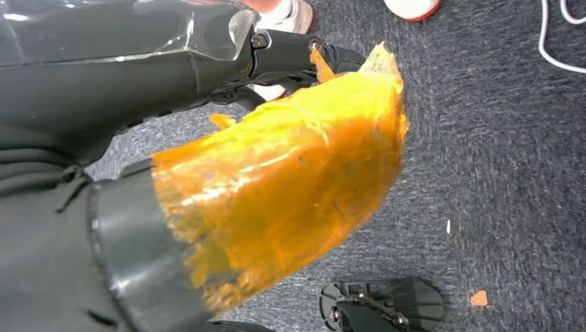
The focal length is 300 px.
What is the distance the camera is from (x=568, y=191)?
53.9cm

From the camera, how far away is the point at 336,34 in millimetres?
820

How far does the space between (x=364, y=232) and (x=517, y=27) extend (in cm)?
54.8

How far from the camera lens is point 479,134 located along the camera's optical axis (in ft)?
2.035

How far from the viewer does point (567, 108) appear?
561 millimetres

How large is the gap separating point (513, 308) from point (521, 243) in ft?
0.398

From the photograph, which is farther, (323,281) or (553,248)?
(323,281)

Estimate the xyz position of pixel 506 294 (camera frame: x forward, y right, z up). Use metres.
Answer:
(0.554, 0.401, -0.245)

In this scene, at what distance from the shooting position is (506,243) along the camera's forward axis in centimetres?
56.8

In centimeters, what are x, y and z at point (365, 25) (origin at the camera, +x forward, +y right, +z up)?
(78.5, 19.2, 36.7)

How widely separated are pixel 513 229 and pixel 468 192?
0.335 ft

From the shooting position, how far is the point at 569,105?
560 mm

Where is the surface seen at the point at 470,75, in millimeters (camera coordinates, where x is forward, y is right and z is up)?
(648, 390, 195)

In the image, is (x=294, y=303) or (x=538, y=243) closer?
(x=538, y=243)

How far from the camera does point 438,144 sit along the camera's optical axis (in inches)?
25.71

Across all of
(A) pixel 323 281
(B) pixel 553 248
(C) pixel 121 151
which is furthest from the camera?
(C) pixel 121 151

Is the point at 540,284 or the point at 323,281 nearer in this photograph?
the point at 540,284

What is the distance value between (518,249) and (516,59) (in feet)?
1.266

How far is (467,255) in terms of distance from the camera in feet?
1.944

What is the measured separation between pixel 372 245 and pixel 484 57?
482 mm

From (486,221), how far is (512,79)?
0.977 ft

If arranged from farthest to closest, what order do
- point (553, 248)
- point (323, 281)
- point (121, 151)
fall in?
point (121, 151) > point (323, 281) > point (553, 248)

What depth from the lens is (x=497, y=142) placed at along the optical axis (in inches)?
23.73
